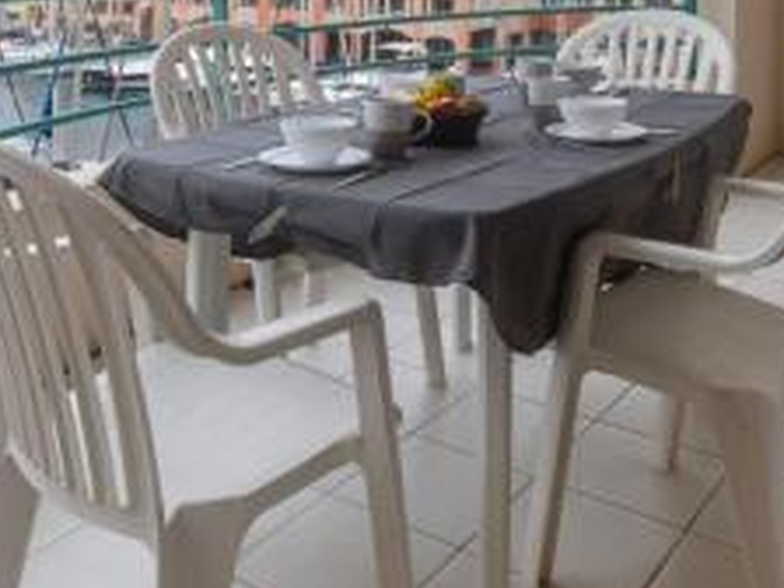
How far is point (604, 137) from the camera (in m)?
1.697
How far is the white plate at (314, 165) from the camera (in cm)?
153.4
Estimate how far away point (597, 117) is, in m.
1.682
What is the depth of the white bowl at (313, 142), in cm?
150.2
